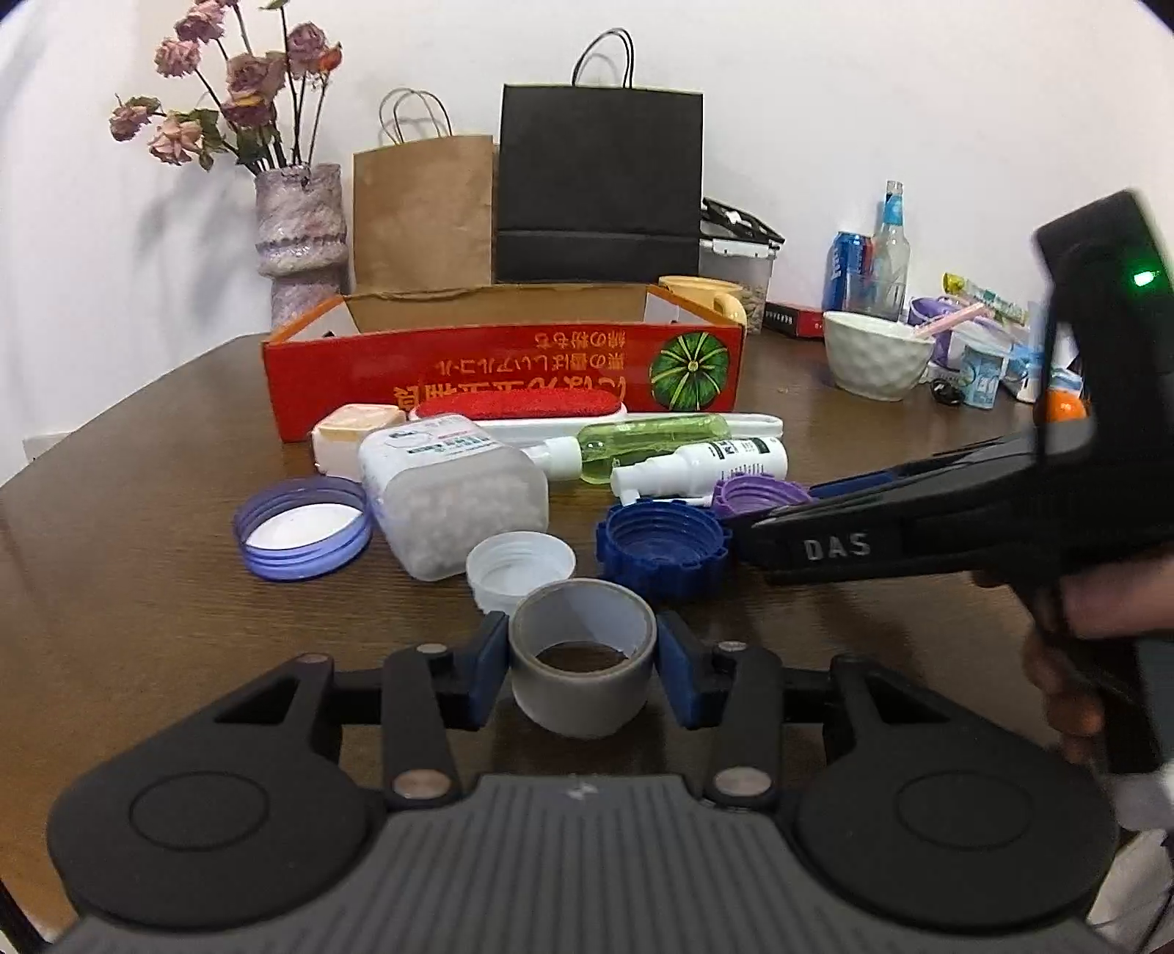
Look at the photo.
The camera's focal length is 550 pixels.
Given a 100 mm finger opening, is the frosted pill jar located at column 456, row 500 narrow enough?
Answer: yep
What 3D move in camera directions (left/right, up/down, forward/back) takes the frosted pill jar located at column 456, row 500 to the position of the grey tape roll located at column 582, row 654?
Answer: right by 49 mm, down by 48 mm, back by 38 mm
